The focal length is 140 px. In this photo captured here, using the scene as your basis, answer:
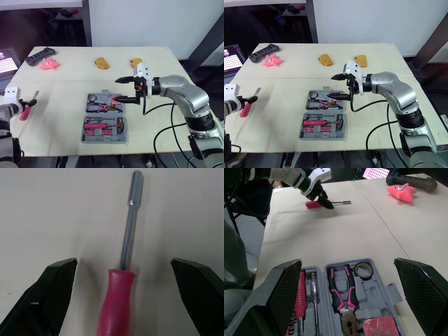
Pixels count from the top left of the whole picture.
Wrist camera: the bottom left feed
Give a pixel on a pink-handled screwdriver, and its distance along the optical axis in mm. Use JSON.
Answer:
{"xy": [118, 304], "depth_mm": 87}

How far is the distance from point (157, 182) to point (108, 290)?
0.321ft

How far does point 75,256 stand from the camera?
0.109 meters

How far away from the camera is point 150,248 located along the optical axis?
10.4 cm

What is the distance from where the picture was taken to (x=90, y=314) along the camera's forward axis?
97 mm

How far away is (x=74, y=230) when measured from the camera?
115mm

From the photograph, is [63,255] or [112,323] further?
[63,255]

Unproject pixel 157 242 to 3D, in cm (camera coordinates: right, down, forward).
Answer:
(3.5, -0.7, 10.5)

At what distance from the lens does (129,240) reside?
10.5cm

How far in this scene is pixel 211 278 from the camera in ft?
0.212

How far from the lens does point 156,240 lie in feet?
0.345

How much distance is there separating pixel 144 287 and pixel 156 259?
0.022 metres

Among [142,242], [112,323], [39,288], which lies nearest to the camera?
[39,288]

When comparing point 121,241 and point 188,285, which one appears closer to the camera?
point 188,285

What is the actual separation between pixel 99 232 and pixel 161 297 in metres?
0.068

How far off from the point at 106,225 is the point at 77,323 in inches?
3.02

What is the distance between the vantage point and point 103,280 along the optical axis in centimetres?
10.3

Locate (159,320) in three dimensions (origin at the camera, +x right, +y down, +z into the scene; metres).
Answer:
(0.032, 0.047, 0.092)
